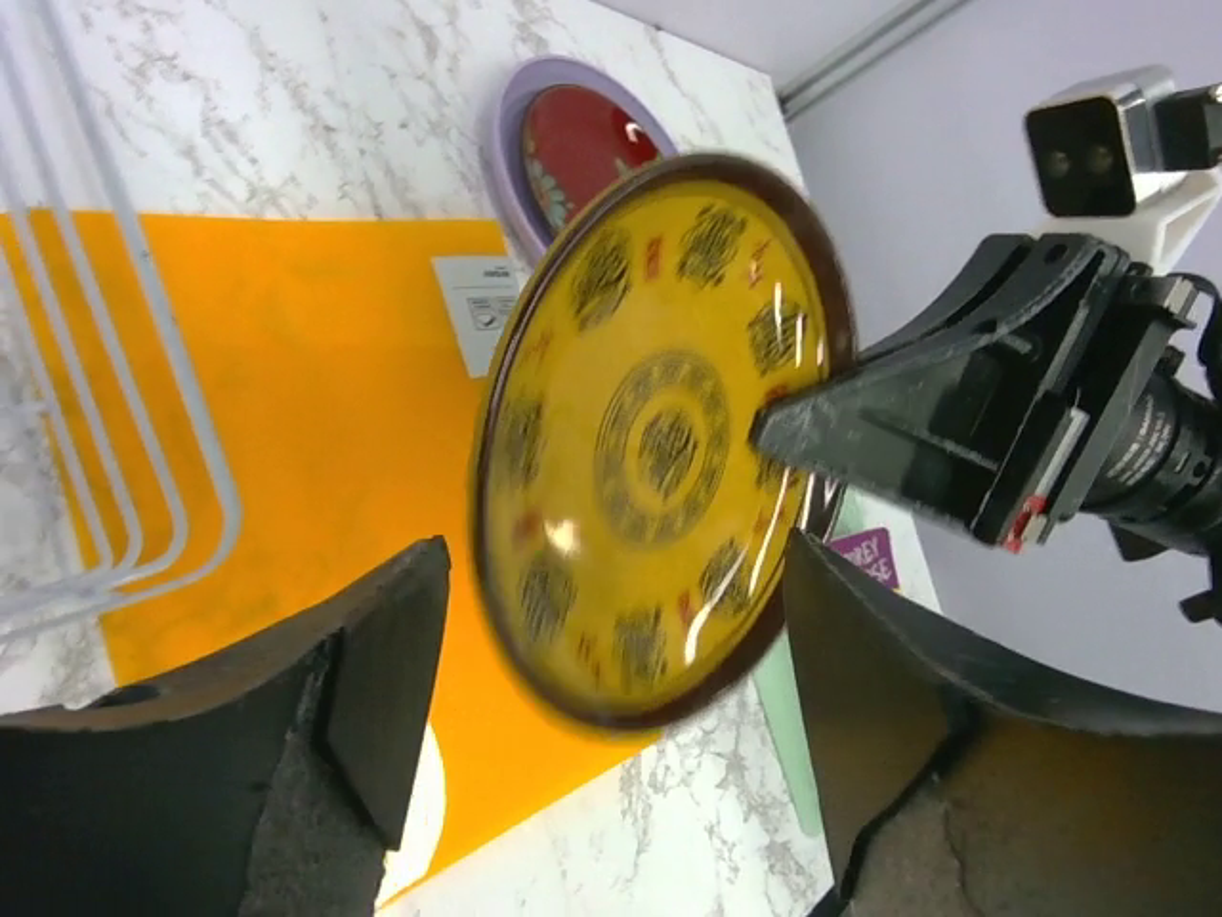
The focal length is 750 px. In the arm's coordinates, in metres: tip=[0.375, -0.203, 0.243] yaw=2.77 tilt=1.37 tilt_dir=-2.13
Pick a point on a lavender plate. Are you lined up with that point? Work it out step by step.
Lavender plate: pixel (497, 157)
Spot straight below the gripper: (527, 583)
Gap right in the picture ≈ 0.074 m (measured in the arm's xy plane; from this camera angle, the point appears left of the landing spot)
Gap up in the picture ≈ 0.306 m
Picture right, in the arm's axes = (cos(yaw), sin(yaw)) = (cos(2.77), sin(2.77)) = (-0.932, 0.363)
Picture up, in the arm's axes = (-sin(yaw), cos(yaw)) = (-0.363, -0.932)
Move = gap right × picture right + gap up × picture up = 0.074 × (-0.932, 0.363) + 0.306 × (-0.363, -0.932) = (-0.180, -0.258) m
Target = tip + move = (0.375, -0.203) + (-0.180, -0.258) = (0.195, -0.461) m
Length of the move = √((-0.180)² + (-0.258)²) = 0.315 m
Lined up (within 0.02 m)? 0.315 ≥ 0.02, so no
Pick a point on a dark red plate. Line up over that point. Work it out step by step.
Dark red plate: pixel (583, 144)
Spot straight below the gripper: (527, 583)
Gap right in the picture ≈ 0.142 m
Gap up in the picture ≈ 0.366 m
Picture right, in the arm's axes = (cos(yaw), sin(yaw)) = (cos(2.77), sin(2.77)) = (-0.932, 0.363)
Picture up, in the arm's axes = (-sin(yaw), cos(yaw)) = (-0.363, -0.932)
Move = gap right × picture right + gap up × picture up = 0.142 × (-0.932, 0.363) + 0.366 × (-0.363, -0.932) = (-0.265, -0.290) m
Target = tip + move = (0.375, -0.203) + (-0.265, -0.290) = (0.110, -0.493) m
Length of the move = √((-0.265)² + (-0.290)²) = 0.393 m
Lined up before the move (within 0.02 m)? 0.393 ≥ 0.02, so no
